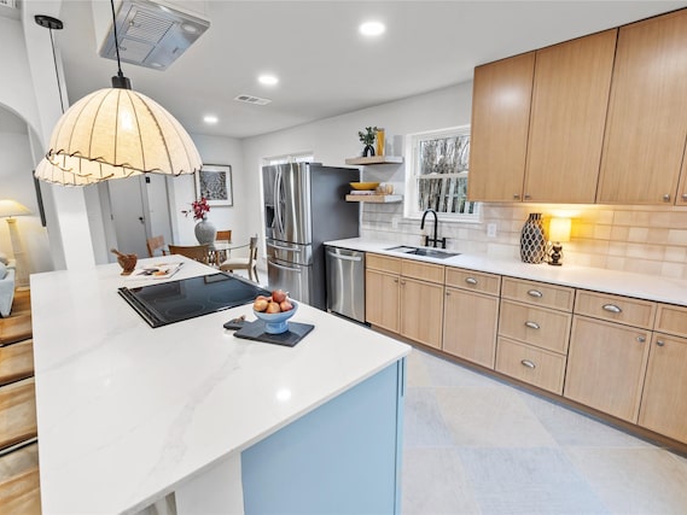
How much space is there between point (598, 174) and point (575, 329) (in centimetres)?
103

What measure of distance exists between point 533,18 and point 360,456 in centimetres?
248

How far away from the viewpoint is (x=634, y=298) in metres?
1.86

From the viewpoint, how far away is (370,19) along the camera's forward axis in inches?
78.4

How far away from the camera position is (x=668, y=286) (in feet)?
6.41

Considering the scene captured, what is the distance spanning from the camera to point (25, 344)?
6.35 ft

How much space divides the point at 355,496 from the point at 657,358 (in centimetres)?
185

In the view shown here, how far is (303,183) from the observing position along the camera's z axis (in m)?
3.66

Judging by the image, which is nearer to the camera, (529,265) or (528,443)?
(528,443)

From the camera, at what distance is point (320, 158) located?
15.5 ft

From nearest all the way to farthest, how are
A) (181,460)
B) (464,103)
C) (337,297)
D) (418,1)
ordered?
(181,460)
(418,1)
(464,103)
(337,297)

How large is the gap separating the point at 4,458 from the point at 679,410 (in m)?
3.78

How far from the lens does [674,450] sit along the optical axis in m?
1.86

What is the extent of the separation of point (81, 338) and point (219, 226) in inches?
201

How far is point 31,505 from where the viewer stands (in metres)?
1.00

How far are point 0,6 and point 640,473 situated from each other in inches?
185

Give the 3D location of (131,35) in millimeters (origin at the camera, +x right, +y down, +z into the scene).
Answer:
(-1112, -1167, 1814)

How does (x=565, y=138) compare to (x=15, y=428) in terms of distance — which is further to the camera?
(x=565, y=138)

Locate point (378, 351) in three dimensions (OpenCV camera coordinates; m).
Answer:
(0.13, 0.35, 1.24)

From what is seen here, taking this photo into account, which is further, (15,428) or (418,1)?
(418,1)

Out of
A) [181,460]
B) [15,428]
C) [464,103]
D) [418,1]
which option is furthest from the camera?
[464,103]

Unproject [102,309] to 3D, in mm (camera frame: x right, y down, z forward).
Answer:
(-1223, 263, 1762)

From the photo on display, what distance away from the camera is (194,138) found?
19.1 ft
